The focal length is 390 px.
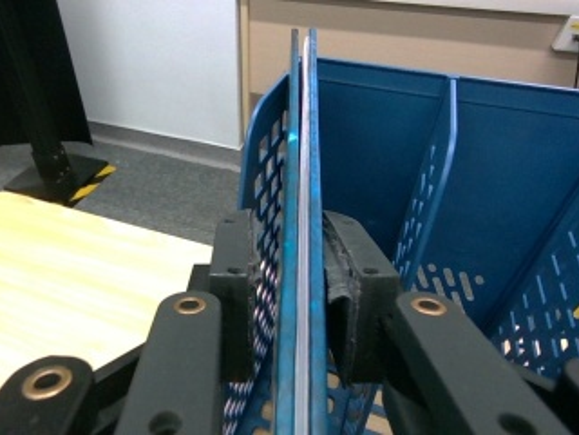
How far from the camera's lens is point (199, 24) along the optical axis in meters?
1.334

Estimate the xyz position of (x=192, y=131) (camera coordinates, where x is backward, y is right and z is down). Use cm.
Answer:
(-163.0, -41.1, -36.4)

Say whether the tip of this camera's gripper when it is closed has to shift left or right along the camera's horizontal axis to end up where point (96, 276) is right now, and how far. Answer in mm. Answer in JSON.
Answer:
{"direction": "left", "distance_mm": 223}

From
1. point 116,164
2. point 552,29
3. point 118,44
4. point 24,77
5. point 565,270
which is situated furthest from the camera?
point 116,164

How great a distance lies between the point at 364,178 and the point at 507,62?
46.19 inches

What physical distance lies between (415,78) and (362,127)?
0.040 meters

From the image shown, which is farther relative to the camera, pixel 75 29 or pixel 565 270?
pixel 75 29

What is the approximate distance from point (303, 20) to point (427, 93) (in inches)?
46.53

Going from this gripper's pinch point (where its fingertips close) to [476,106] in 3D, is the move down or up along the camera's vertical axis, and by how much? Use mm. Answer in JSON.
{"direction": "up", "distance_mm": 67}

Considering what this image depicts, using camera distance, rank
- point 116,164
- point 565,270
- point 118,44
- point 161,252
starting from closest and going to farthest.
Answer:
1. point 565,270
2. point 161,252
3. point 118,44
4. point 116,164

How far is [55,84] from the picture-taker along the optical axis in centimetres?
132.3

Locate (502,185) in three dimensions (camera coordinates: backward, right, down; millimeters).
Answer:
(-244, 124, -19)

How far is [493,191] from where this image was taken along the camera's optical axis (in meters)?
0.248

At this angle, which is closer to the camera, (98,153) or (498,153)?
(498,153)

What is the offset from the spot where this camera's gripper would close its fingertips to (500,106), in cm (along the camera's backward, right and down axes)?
(-10.6, 11.3, -6.5)

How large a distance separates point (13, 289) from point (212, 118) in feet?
4.093

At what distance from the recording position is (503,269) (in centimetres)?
28.1

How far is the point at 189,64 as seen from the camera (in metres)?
1.439

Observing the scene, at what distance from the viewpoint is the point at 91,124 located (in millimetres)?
1750

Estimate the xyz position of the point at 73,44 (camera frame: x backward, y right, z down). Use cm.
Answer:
(-151.2, -88.1, -70.6)

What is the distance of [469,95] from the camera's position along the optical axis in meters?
0.219

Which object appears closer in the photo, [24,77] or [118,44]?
[24,77]

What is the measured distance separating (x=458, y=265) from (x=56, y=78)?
1485 millimetres

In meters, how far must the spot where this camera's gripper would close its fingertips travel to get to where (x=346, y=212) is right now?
0.181

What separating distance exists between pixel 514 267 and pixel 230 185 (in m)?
1.343

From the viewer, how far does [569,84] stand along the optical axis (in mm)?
1196

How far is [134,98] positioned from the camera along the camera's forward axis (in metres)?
1.605
